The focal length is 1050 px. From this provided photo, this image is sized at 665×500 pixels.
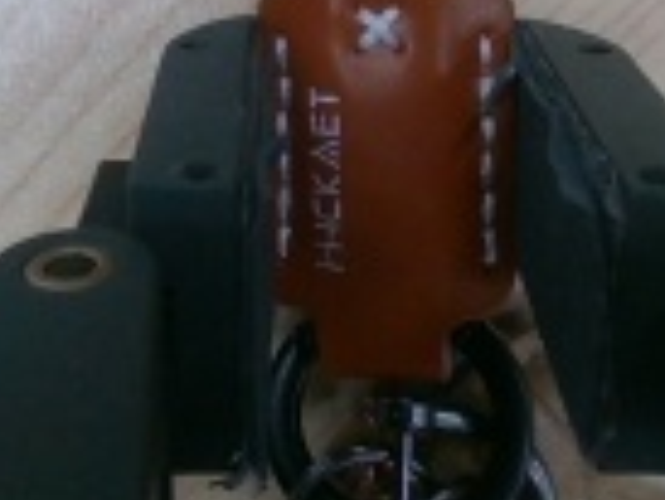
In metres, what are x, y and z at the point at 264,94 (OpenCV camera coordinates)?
(-0.006, -0.014, 0.090)

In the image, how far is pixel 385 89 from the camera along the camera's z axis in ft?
0.294

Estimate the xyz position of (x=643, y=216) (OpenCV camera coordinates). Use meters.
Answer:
(0.022, -0.003, 0.076)

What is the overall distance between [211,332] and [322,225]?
18 mm

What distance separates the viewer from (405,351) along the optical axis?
0.317 ft

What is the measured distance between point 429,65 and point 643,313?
1.06 inches

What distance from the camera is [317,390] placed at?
104mm

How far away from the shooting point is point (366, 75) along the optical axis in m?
0.089

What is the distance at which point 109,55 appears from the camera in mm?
110

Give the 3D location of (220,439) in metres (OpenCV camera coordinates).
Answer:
(-0.009, 0.015, 0.085)

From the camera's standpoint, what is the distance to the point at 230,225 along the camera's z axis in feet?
0.252

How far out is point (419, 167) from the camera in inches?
3.63

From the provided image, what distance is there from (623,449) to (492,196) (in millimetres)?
24

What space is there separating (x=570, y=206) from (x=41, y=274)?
0.041 m

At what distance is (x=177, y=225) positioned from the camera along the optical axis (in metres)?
0.077

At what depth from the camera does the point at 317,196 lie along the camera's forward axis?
94 millimetres
